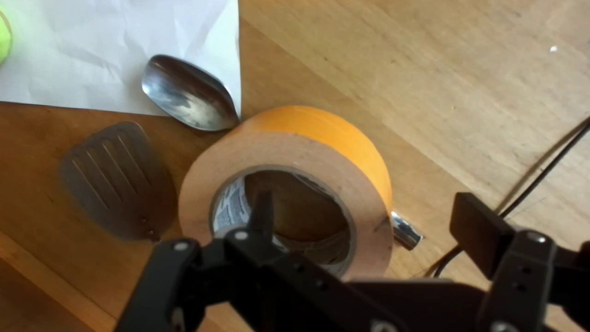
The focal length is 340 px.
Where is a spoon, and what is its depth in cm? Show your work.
Location: (189, 94)
Edges: (178, 120), (205, 71)
Apparent size = √((205 - 178)² + (120 - 71)²) = 56 px
Actual size ≈ 3.7 cm
Depth = focal length × actual size / apparent size = 340 × 3.7 / 56 = 22.5 cm
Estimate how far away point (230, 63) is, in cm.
21.9
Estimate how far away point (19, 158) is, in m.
0.276
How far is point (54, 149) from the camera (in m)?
0.266
